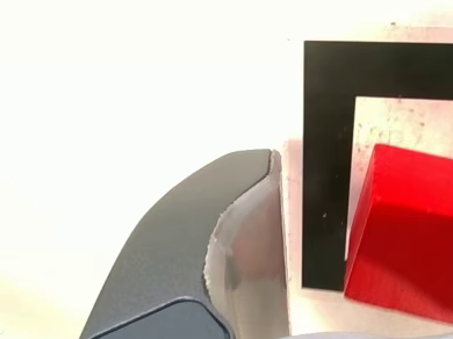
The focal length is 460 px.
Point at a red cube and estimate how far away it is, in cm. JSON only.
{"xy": [432, 224], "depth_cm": 12.9}
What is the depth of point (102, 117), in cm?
18.0
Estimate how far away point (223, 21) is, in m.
0.152
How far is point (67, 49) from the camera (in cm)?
16.8
